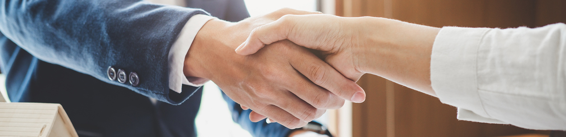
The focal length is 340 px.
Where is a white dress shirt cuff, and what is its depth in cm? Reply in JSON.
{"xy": [458, 72], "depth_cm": 36.0}
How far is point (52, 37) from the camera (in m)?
0.455
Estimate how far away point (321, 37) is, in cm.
44.5
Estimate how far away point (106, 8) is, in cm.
44.9
